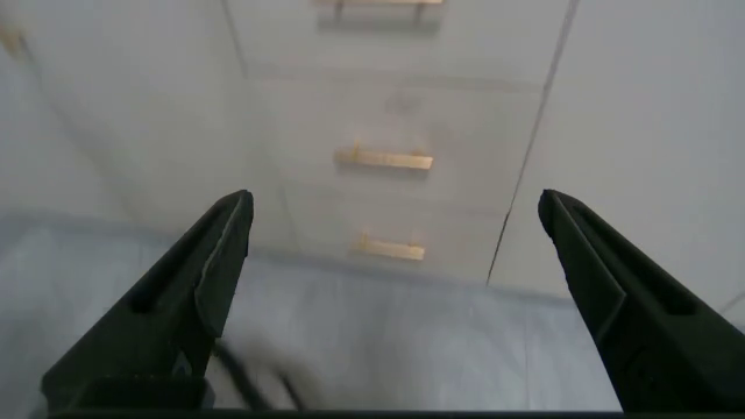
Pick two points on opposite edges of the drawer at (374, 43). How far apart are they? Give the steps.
Real size ≈ 38.1 cm
Edges: (239, 43), (555, 43)
Apparent size = 555 − 239 = 316 px
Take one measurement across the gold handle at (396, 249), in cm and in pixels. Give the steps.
Real size ≈ 12.6 cm
Edges: (358, 241), (423, 256)
Apparent size = √((423 − 358)² + (256 − 241)²) = 67 px
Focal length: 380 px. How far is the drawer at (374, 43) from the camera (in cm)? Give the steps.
Depth = focal length × real size / apparent size = 380 × 38.1 / 316 = 45.8 cm
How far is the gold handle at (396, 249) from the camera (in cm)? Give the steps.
Depth = focal length × real size / apparent size = 380 × 12.6 / 67 = 71.5 cm
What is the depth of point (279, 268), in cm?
94.5
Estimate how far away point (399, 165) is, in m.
0.57
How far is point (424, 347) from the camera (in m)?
0.79
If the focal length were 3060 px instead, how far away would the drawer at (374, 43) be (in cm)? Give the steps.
Depth = focal length × real size / apparent size = 3060 × 38.1 / 316 = 368.9 cm
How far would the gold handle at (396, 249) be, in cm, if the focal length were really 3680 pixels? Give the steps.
Depth = focal length × real size / apparent size = 3680 × 12.6 / 67 = 692.1 cm
